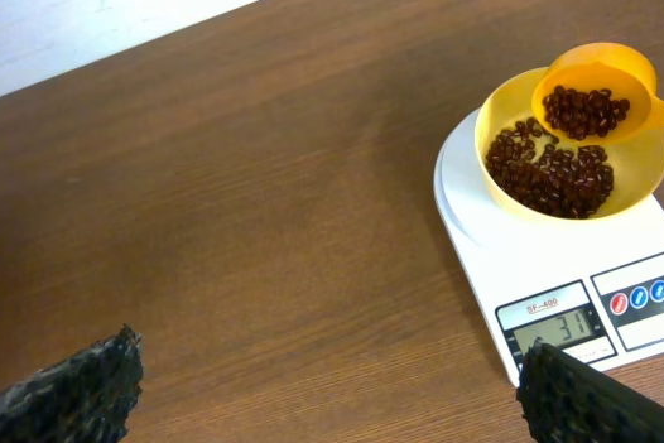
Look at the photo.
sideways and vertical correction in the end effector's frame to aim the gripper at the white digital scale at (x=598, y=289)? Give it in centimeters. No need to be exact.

19 to the right, 11 down

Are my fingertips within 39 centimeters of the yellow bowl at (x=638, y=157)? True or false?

true

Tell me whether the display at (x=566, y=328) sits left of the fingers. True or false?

false

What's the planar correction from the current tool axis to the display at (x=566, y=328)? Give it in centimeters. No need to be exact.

16 to the right, 13 down

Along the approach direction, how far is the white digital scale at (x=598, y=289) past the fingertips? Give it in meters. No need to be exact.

0.17

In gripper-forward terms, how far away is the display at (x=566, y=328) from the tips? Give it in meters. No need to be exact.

0.16

